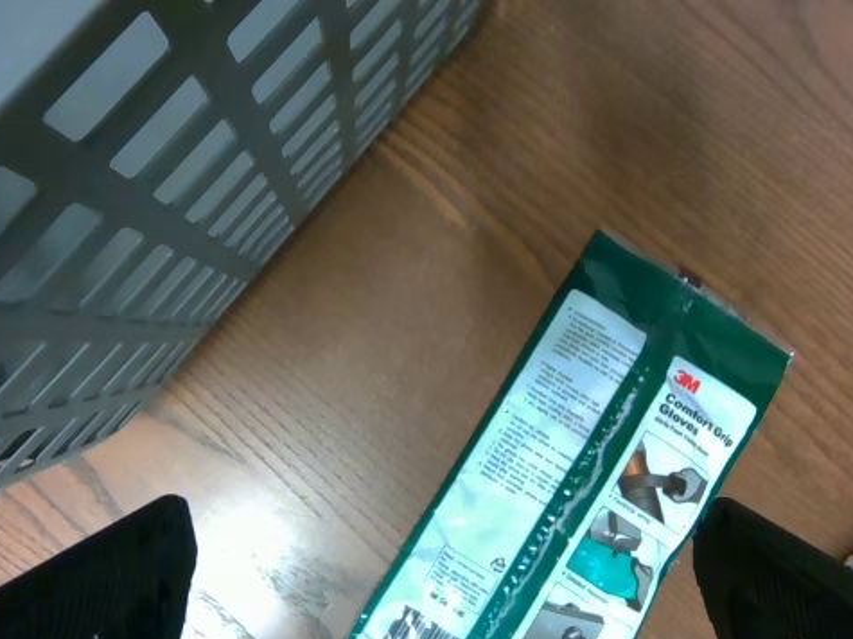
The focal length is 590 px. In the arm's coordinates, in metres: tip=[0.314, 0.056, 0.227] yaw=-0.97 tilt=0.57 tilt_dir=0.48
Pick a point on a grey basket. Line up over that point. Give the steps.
Grey basket: at (70, 248)
Spot straight below the gripper: (405, 430)
Gap right in the picture ≈ -0.079 m
Gap up in the picture ≈ 0.053 m
Picture right, in the arm's axes = (cos(yaw), sin(yaw)) = (cos(-0.97), sin(-0.97)) = (0.565, -0.825)
Picture up, in the arm's axes = (-sin(yaw), cos(yaw)) = (0.825, 0.565)
Move = gap right · picture right + gap up · picture up = -0.079 · (0.565, -0.825) + 0.053 · (0.825, 0.565) = (-0.001, 0.095) m
Goal = tip + move = (0.314, 0.056) + (-0.001, 0.095) = (0.313, 0.151) m
Length of the move = √((-0.001)² + 0.095²) = 0.095 m
Already lined up (within 0.02 m)? 0.095 ≥ 0.02, so no
